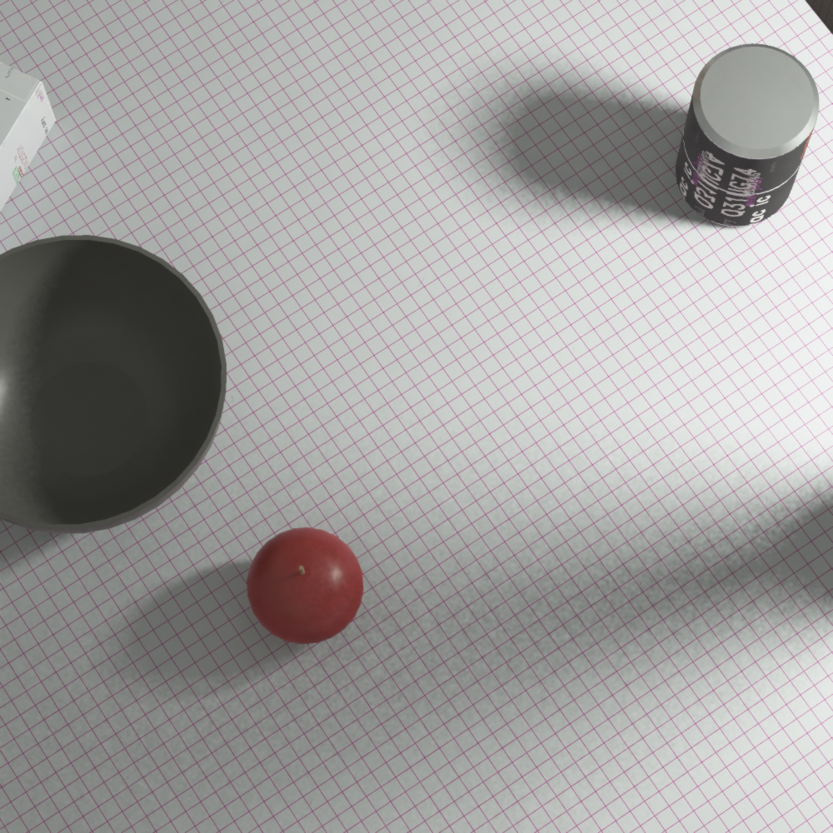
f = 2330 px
> Distance between the bowl at pixel (101, 383) and the can at pixel (745, 134) please
(Unit: feet)
approx. 1.4 ft
> Find the distance between point (729, 341) and the camera. (Unit: feet)
approx. 4.7 ft
> What's the depth to the bowl at pixel (101, 383) (feet)?
approx. 4.6 ft
> I need to know: is the can at pixel (745, 134) over 2 ft from the camera? Reply YES or NO.
YES
> what's the real distance point (72, 106) to point (82, 252)
(Unit: feet)
approx. 0.5 ft
> I'd like the distance from the camera to point (72, 106). (Unit: feet)
approx. 4.9 ft
